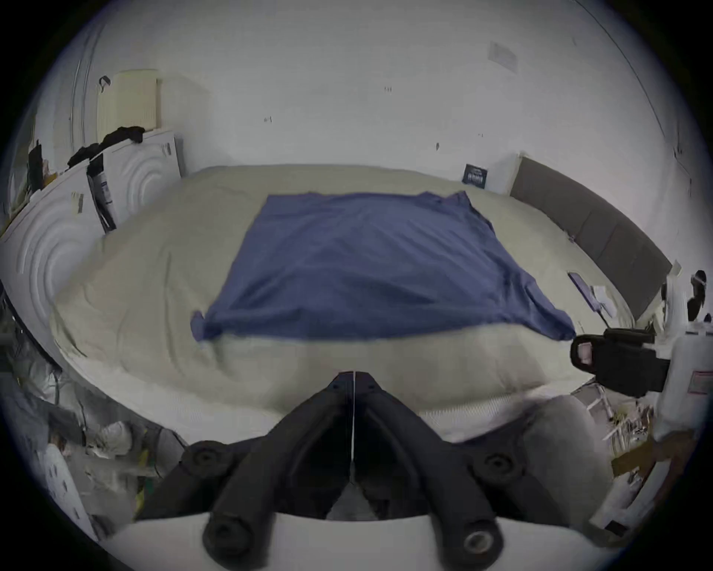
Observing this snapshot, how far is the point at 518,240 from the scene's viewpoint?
21.05 inches

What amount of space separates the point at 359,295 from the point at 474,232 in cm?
41.1

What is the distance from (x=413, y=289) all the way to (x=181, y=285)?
380 millimetres

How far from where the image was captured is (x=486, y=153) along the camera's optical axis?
3.256 ft

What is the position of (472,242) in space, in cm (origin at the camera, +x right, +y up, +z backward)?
(28.5, 10.7, -46.2)

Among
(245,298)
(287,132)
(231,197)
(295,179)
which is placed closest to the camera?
(245,298)

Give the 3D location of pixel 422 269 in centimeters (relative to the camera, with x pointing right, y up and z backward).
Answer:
(11.4, 3.0, -35.5)

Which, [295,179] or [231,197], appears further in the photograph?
[295,179]

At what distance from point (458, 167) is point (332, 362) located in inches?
53.43

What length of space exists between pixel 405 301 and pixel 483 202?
776mm

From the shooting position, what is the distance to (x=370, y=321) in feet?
0.854

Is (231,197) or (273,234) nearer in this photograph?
(273,234)

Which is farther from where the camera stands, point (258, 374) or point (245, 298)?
point (245, 298)

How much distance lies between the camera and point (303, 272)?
316 millimetres

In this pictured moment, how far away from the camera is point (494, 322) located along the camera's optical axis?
28.6 cm

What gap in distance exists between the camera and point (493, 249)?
451 millimetres

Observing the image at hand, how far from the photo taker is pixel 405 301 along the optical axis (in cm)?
29.2

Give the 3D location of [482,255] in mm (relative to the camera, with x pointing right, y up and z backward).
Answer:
(288, 71, -425)

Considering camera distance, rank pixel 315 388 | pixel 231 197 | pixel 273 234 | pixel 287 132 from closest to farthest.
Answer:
pixel 315 388 → pixel 273 234 → pixel 231 197 → pixel 287 132

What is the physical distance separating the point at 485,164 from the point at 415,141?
1.655ft

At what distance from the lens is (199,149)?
0.890m

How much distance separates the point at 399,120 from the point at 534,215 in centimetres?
87.6

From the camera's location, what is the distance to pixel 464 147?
3.229 ft
